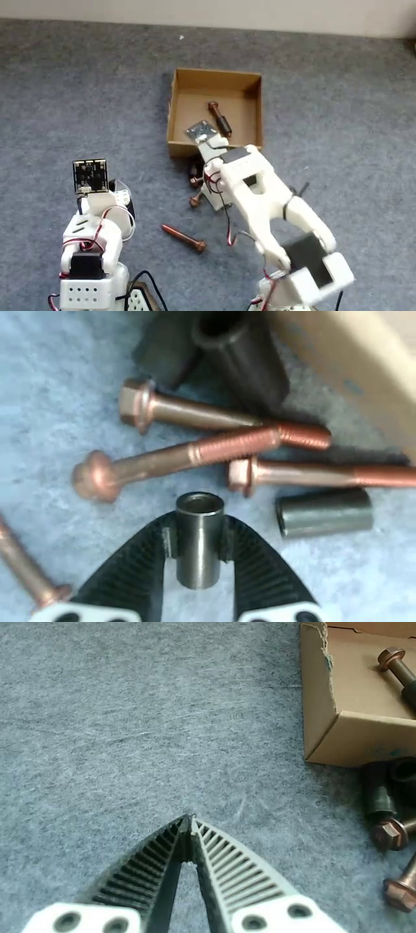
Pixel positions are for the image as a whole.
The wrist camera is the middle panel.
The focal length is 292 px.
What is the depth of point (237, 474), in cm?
10.6
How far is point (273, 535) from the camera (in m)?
0.132
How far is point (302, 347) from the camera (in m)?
0.091
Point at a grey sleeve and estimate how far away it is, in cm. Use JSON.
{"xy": [325, 512], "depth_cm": 11.6}
